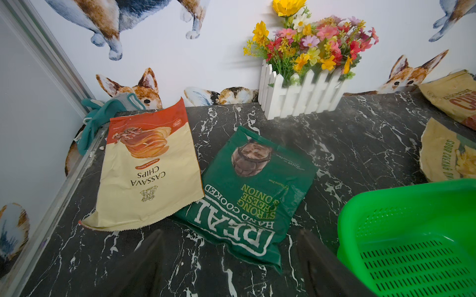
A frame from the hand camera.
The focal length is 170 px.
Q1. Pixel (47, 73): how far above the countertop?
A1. 13 cm

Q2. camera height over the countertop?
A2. 30 cm

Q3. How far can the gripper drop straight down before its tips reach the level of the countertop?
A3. 19 cm

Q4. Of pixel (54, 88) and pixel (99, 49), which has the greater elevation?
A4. pixel (99, 49)

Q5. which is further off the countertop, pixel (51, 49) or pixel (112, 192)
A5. pixel (51, 49)

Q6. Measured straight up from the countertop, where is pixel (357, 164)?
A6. 0 cm

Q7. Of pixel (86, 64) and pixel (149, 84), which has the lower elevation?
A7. pixel (149, 84)

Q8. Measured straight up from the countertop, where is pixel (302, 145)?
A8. 0 cm

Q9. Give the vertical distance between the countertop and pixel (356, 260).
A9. 10 cm

